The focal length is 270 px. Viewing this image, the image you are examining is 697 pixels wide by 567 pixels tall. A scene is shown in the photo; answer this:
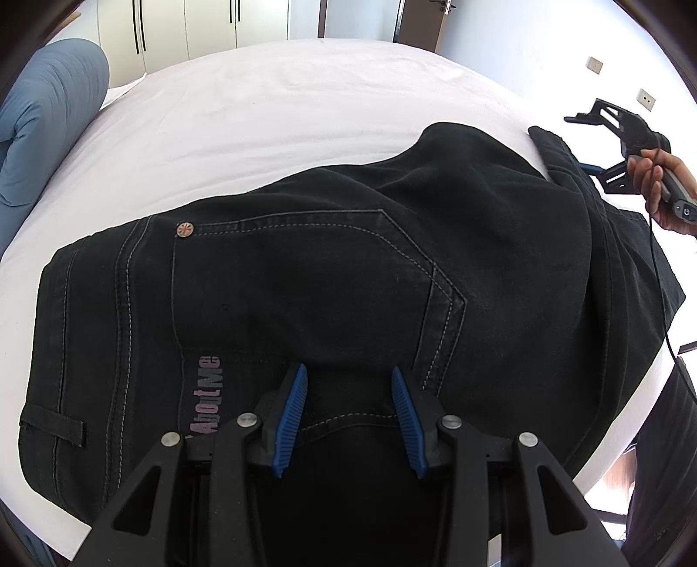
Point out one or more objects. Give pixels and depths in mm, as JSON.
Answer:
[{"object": "pants", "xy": [305, 279], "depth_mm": 130}]

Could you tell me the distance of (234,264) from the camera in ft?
0.434

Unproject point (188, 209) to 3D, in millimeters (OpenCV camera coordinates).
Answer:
(-102, -59, 146)

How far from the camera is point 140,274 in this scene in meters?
0.120

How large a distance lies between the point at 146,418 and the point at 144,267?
8.4 cm

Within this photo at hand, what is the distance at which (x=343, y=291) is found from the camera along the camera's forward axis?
0.420 feet

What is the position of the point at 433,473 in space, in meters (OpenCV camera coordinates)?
(0.025, 0.050, 0.063)

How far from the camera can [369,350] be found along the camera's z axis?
0.407 feet

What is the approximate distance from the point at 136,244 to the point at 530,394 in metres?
0.245

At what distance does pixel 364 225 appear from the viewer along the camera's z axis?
138 millimetres

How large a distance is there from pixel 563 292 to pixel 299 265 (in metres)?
0.167

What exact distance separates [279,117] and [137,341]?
0.307m

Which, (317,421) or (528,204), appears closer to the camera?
(317,421)

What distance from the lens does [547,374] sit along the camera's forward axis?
0.119 m

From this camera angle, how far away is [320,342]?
4.93 inches

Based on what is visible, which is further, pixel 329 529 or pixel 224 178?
pixel 224 178

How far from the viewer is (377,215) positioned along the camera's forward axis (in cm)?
14.2
